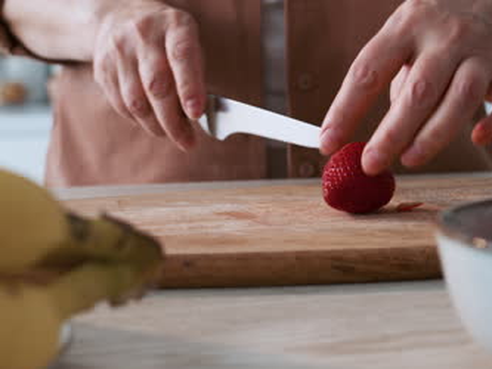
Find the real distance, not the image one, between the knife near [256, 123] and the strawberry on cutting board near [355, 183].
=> ~11.9 cm
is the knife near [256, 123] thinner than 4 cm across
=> yes
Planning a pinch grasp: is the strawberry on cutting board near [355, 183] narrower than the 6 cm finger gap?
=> yes
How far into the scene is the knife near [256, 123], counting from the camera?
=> ~83.3 cm
